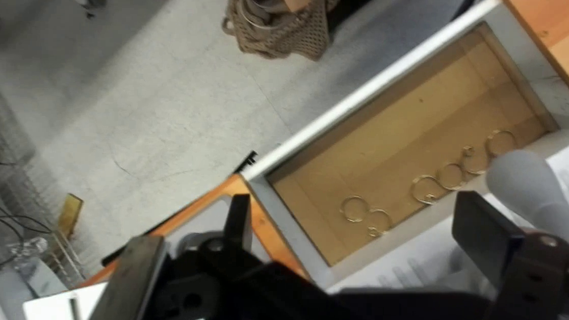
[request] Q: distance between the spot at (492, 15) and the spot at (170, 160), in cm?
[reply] roughly 90.0 centimetres
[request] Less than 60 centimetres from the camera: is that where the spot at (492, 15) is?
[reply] yes
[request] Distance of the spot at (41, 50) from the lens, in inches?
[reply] roughly 46.7 inches
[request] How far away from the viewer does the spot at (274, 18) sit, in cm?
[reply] roughly 95.8 centimetres
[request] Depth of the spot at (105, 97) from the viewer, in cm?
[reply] roughly 113.3 centimetres
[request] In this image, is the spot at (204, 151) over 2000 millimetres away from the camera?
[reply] no
